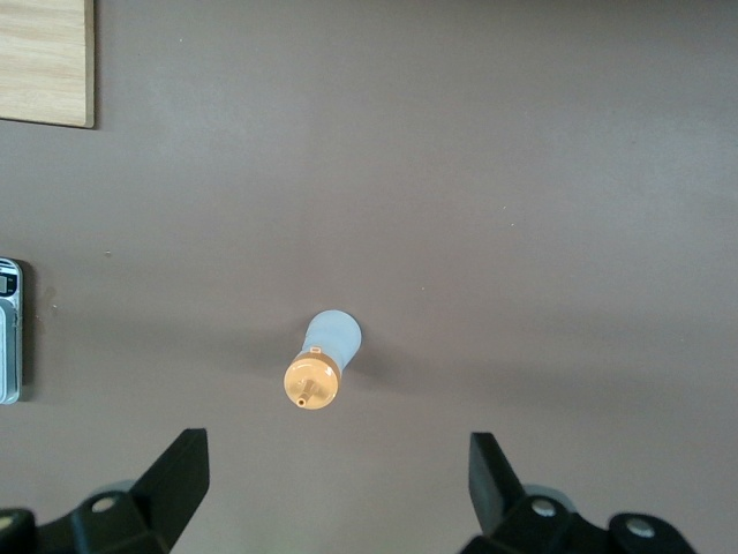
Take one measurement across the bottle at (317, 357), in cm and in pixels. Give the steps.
Physical size ~ 4.6 cm
Edges: (302, 349), (343, 370)
Size in the image = sqrt((343 - 302)**2 + (370 - 349)**2) = 46 px
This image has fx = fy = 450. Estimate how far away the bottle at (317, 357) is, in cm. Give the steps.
Depth = focal length * physical size / size in the image = 450 * 4.6 / 46 = 45.0 cm
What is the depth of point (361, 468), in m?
0.619
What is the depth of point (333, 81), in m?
0.528
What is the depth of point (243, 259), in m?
0.575
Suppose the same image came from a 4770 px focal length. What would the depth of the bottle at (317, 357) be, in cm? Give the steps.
Depth = focal length * physical size / size in the image = 4770 * 4.6 / 46 = 477.0 cm
